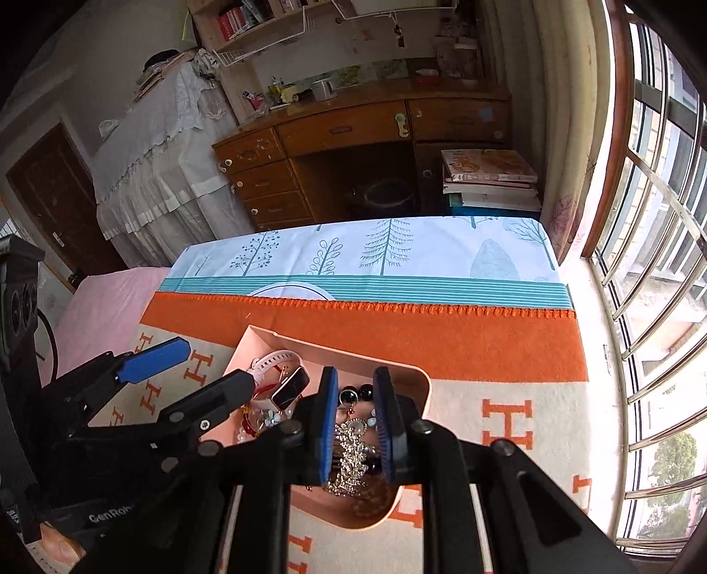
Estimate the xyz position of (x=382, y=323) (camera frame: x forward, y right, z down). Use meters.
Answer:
(0.270, 0.028, 0.020)

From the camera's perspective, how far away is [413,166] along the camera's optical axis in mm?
1017

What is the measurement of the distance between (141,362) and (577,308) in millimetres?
860

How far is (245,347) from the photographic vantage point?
0.803 ft

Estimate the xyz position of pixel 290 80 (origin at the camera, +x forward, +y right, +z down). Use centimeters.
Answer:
(103.4, -34.1, -118.6)

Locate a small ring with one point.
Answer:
[349,400]

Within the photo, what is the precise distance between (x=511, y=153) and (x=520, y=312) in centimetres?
66.1

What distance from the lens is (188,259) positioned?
467 mm

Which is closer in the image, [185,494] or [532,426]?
[185,494]

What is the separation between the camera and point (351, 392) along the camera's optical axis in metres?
0.22

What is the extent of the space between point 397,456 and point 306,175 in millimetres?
1178

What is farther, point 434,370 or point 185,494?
point 434,370

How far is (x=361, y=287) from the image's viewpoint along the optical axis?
1.011 feet

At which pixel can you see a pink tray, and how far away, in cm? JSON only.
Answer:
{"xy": [274, 336], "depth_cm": 23.7}

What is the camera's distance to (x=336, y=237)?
14.74 inches

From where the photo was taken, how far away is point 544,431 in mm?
165

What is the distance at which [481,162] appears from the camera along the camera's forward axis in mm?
597

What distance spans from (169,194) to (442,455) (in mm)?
1514

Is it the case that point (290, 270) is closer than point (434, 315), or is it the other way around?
point (434, 315)
